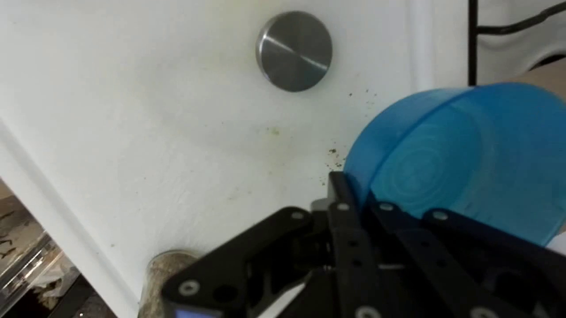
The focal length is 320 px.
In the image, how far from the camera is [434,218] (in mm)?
119

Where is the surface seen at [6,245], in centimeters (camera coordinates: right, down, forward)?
(-34.1, 10.5, 39.7)

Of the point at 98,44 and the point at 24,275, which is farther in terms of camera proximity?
the point at 24,275

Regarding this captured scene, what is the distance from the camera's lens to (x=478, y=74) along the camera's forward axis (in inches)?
12.55

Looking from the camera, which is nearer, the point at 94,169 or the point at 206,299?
the point at 206,299

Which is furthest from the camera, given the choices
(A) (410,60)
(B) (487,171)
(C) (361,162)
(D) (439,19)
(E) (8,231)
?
(E) (8,231)

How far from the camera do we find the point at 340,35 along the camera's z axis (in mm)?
204

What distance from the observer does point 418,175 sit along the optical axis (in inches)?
7.86

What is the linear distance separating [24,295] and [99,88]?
1.357 feet

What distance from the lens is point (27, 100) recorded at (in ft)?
0.57

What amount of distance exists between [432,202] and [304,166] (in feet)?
0.29

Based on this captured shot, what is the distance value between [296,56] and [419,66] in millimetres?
99

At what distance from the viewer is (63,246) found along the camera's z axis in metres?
0.22

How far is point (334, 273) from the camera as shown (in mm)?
86

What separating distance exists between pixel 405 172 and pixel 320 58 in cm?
8.5

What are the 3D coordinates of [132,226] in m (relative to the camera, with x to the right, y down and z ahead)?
(-0.104, 0.045, 0.222)

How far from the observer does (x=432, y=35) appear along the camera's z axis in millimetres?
223

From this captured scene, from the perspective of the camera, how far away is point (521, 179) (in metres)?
0.18

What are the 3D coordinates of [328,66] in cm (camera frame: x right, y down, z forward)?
(2.6, -5.6, 19.4)

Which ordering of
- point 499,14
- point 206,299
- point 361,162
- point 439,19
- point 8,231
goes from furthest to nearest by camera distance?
point 8,231 → point 499,14 → point 439,19 → point 361,162 → point 206,299

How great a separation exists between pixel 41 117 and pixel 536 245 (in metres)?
0.23

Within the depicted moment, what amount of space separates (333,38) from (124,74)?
0.12 meters

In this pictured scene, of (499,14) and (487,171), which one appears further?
(499,14)
